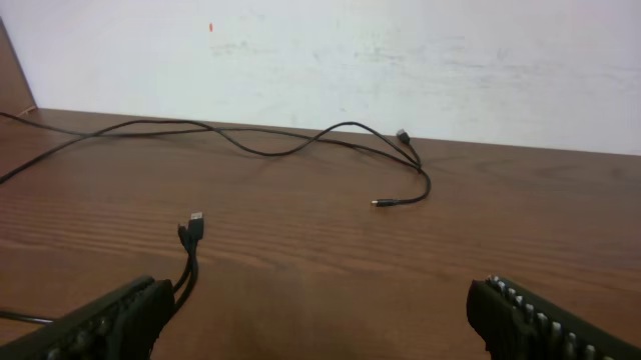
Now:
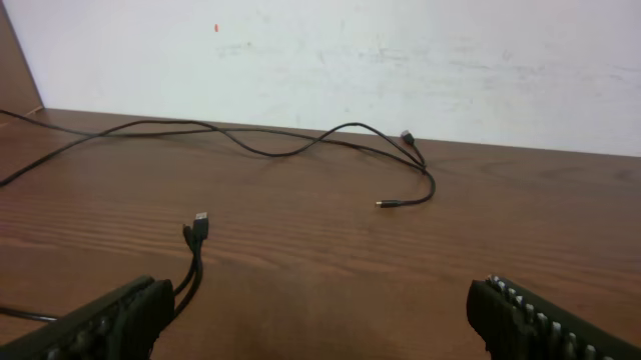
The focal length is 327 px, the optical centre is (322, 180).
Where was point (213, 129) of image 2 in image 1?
[209, 129]
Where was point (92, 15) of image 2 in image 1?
[85, 14]
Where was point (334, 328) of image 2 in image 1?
[330, 327]
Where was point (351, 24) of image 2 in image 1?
[346, 23]
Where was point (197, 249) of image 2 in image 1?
[192, 249]
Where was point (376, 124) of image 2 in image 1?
[371, 123]
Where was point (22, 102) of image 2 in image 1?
[15, 102]
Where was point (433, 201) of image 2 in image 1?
[428, 200]
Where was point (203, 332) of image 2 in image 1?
[199, 332]
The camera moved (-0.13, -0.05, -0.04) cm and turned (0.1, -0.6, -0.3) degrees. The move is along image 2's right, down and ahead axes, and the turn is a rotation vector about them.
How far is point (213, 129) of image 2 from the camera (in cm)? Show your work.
Match in image 1: (209, 129)
Lens distortion: small
Without the rotation = (209, 129) rotated by (-0.1, 0.6, 0.3) degrees = (213, 129)
Shift in x = 213 − 213 = 0 px, too small to triangulate
Depth by eye ≈ 58.4 cm
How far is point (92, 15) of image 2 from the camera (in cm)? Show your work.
Match in image 1: (85, 14)
Lens distortion: small
Without the rotation = (85, 14) rotated by (-0.1, 0.6, 0.3) degrees = (91, 15)
Shift in x = 91 − 92 = -1 px, too small to triangulate
Depth by eye ≈ 54.0 cm
